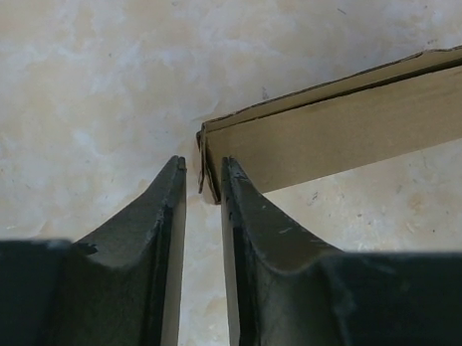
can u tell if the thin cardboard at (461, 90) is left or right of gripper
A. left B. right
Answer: B.
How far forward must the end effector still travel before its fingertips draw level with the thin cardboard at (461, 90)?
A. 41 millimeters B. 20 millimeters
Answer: A.
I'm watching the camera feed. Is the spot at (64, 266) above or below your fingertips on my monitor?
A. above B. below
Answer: B.
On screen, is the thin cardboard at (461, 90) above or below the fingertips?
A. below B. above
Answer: B.
